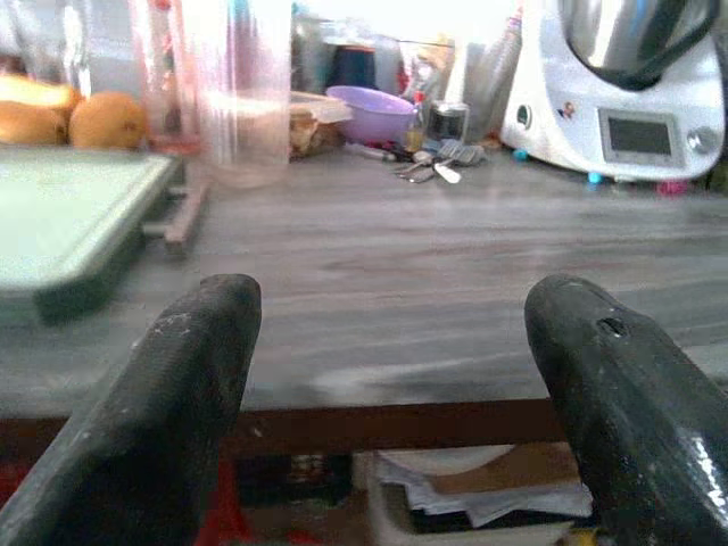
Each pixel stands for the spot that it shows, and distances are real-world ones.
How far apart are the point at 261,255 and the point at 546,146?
0.50 m

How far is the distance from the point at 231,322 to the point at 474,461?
2.417 feet

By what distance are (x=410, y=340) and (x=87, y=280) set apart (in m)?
0.18

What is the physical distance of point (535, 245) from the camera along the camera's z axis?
1.314 feet

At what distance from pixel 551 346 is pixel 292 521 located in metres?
0.94

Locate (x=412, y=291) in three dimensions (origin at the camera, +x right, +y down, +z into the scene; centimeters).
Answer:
(3.0, 1.3, 30.6)

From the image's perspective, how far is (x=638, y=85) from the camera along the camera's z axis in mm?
663

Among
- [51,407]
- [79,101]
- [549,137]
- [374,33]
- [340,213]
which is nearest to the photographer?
[51,407]

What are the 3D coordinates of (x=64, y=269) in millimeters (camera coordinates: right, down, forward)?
(-162, -2, 247)

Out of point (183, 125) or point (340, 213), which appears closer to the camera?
point (340, 213)

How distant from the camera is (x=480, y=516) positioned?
691 millimetres

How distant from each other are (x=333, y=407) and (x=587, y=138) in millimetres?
569

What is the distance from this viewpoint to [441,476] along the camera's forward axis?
2.356 ft

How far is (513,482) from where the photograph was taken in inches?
28.62

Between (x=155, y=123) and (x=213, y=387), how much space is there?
578mm

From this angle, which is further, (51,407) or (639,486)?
(51,407)

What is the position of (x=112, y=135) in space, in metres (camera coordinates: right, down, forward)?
(-0.278, -0.149, 0.504)

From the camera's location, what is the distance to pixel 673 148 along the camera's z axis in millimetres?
642

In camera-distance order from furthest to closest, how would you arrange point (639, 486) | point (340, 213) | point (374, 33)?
1. point (374, 33)
2. point (340, 213)
3. point (639, 486)

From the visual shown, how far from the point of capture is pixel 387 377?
23.0 centimetres

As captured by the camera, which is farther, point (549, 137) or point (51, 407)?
point (549, 137)

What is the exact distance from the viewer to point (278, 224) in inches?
15.27

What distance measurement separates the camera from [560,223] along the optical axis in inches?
18.26
